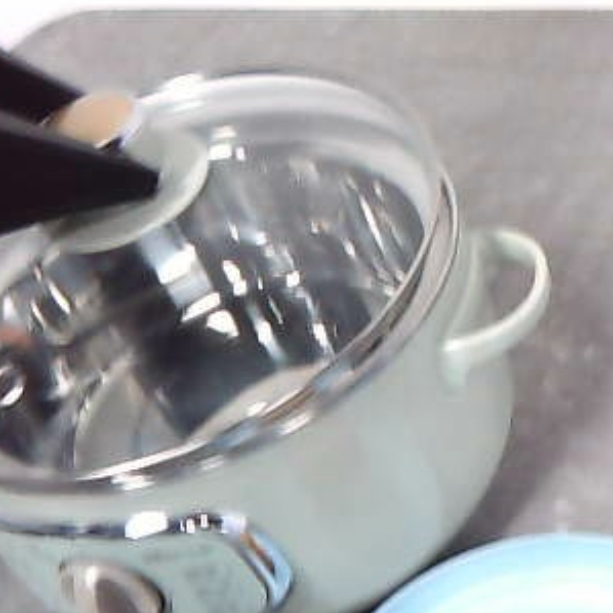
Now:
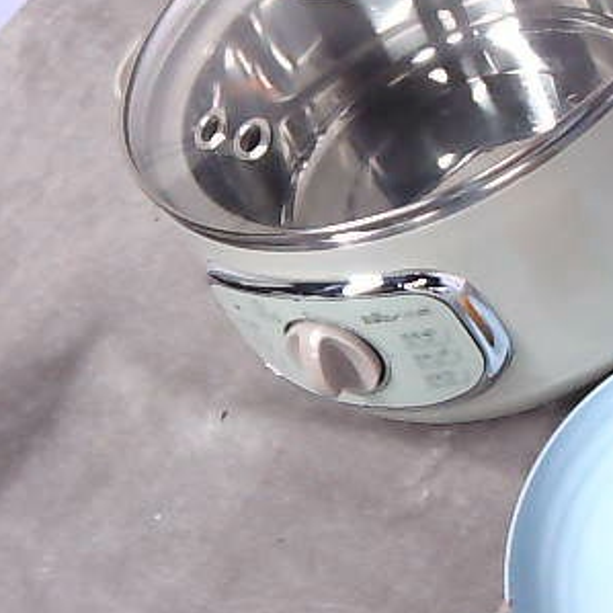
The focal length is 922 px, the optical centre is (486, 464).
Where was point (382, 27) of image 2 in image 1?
[166, 277]
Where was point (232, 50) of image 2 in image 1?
[12, 298]
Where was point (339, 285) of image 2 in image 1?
[118, 528]
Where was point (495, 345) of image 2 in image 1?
[277, 577]
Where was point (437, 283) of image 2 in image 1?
[219, 525]
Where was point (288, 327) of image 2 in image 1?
[62, 565]
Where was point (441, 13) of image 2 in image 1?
[225, 265]
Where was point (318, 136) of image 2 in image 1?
[102, 375]
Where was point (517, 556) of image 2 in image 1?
out of view
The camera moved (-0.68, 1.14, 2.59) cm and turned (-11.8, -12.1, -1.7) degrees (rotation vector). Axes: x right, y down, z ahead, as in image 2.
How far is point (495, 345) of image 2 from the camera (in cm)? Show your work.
Same point in image 1: (277, 577)
Lens distortion: small
With the camera's turn undone = (277, 577) rotated by (11.8, 12.1, 1.7) degrees = (476, 382)
Shift in y = 382 - 345 = 37 px
Pixels from centre = 382 - 464 = -82 px
Depth = (focal length × move down - pixels from centre × move ahead) / shift = (922 × 1.14 - (-82) × 2.59) / 37 = (1051.08 - (-212.38)) / 37 = 1263.46 / 37 = 34.1 cm
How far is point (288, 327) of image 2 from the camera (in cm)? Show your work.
Same point in image 1: (62, 565)
Lens distortion: small
With the camera's turn undone = (62, 565) rotated by (11.8, 12.1, 1.7) degrees = (281, 364)
Shift in y = 364 - 327 = 37 px
Pixels from centre = 364 - 464 = -100 px
Depth = (focal length × move down - pixels from centre × move ahead) / shift = (922 × 1.14 - (-100) × 2.59) / 37 = (1051.08 - (-259)) / 37 = 1310.08 / 37 = 35.4 cm
